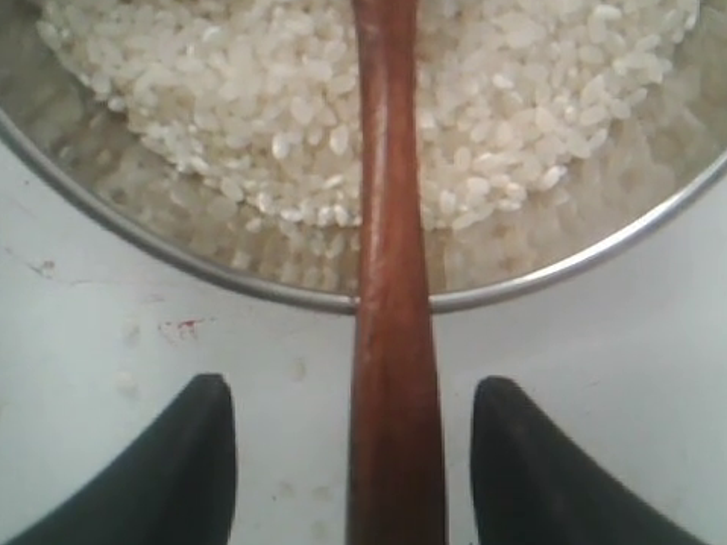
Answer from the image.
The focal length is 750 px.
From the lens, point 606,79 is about 13.4 cm away.
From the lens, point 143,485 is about 8.6 cm away.
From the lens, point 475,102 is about 13.5 cm away.
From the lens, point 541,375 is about 20.1 cm away.
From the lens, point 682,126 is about 12.6 cm away.
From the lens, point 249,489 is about 19.5 cm away.
